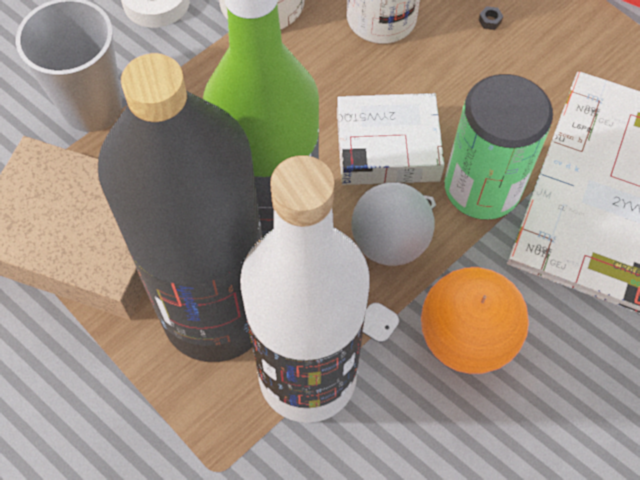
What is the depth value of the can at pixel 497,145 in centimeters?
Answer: 65.0
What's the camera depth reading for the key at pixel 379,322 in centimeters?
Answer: 71.1
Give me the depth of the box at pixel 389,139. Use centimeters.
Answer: 75.7
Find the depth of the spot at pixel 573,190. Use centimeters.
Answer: 75.5
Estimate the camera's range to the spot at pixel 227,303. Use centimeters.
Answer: 60.2
